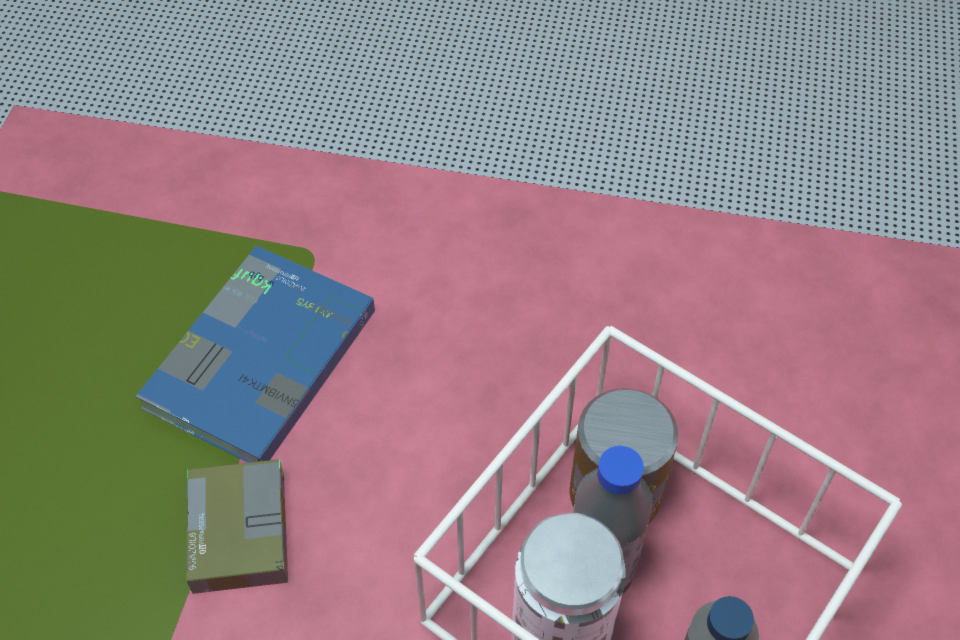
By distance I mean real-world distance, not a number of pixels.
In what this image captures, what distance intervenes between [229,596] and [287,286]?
281mm

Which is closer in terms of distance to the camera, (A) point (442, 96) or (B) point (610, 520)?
(B) point (610, 520)

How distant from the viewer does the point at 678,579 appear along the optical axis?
95.5cm

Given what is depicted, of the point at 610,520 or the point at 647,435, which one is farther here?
the point at 647,435

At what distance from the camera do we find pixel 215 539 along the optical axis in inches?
37.21

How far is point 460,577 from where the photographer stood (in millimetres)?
948

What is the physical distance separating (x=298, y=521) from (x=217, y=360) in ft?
0.527

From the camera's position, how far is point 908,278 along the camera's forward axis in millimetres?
1119

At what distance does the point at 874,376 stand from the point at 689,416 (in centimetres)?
16.8

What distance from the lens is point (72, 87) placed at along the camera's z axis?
2386mm

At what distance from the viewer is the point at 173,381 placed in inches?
40.62

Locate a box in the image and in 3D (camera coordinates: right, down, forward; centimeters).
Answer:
(236, 526), at (-18.8, 16.0, 95.1)

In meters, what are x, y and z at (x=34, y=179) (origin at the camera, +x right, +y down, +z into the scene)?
(-0.429, -0.135, 1.184)

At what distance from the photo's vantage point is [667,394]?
1.049 metres

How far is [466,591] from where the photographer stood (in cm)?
81.8

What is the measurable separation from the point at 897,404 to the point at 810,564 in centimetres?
17.4

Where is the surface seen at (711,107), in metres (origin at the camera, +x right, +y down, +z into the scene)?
(0.444, -0.407, 2.358)

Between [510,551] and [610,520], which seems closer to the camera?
[610,520]
